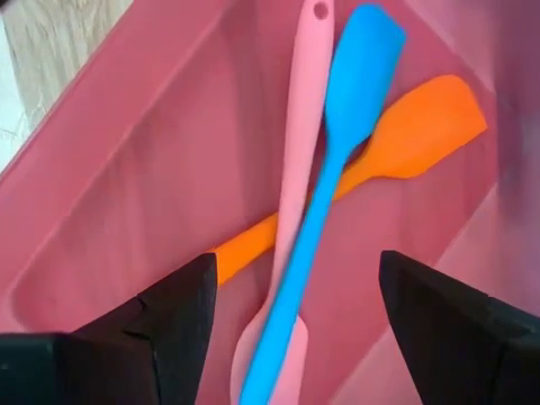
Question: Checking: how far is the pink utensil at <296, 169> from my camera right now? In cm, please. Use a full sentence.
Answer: From where the picture was taken, the pink utensil at <296, 169> is about 17.0cm away.

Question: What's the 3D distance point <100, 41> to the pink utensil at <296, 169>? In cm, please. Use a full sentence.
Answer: The distance from point <100, 41> to the pink utensil at <296, 169> is 10.5cm.

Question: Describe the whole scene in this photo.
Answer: Three brightly coloured kitchen utensils, one blue, one orange and one pink, lie crossed over each other in a reddish-pink bin. Two dark gripper fingers reach in from the lower corners. A bit of a pale, wood-look surface shows at the top left.

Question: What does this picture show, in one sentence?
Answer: It shows a gripper's view of blue, orange and pink utensils lying in a reddish-pink bin.

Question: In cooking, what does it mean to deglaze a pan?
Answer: It means adding liquid to a hot pan to loosen the browned bits stuck to the bottom.

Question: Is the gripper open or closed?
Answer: The gripper is open, with a gap between its two fingers.

